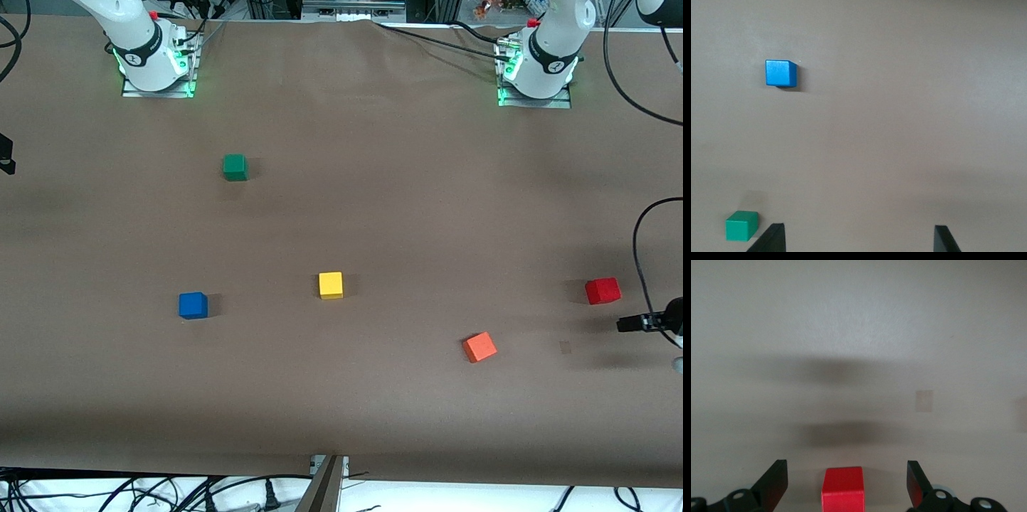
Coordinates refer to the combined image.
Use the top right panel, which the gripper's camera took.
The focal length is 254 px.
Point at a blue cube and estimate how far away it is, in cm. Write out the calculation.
Pixel: (780, 73)
Endpoints: (765, 73), (797, 73)
Span in pixels = 797 - 765 = 32 px
Actual span ≈ 6.4 cm
Depth = focal length · actual span / span in pixels = 254 · 6.4 / 32 = 50.8 cm
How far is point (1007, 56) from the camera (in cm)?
56.7
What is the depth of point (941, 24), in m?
0.550
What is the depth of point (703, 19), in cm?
52.9
